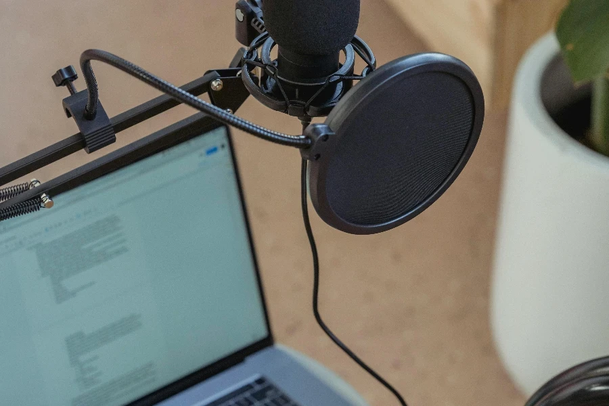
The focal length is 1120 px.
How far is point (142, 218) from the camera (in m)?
1.159
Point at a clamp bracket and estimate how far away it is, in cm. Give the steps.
Pixel: (90, 127)
Endpoints: (71, 95), (107, 145)
Size in the image = √((107 - 71)² + (145 - 95)²) = 62 px
Actual size ≈ 4.8 cm
Distance from the camera = focal length × actual size / size in the image = 1120 × 4.8 / 62 = 86.7 cm
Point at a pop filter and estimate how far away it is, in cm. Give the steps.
Pixel: (394, 143)
Endpoints: (323, 218), (467, 67)
Size in the image = √((467 - 323)² + (218 - 67)²) = 209 px
Actual size ≈ 15.8 cm
Distance from the camera = focal length × actual size / size in the image = 1120 × 15.8 / 209 = 84.7 cm
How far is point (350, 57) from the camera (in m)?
0.888
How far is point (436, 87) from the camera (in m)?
0.835
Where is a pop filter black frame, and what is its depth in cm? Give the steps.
Pixel: (361, 101)
Endpoints: (317, 211), (457, 59)
Size in the image = √((457 - 317)² + (211 - 59)²) = 207 px
Actual size ≈ 15.0 cm
Distance from the camera = focal length × actual size / size in the image = 1120 × 15.0 / 207 = 81.2 cm
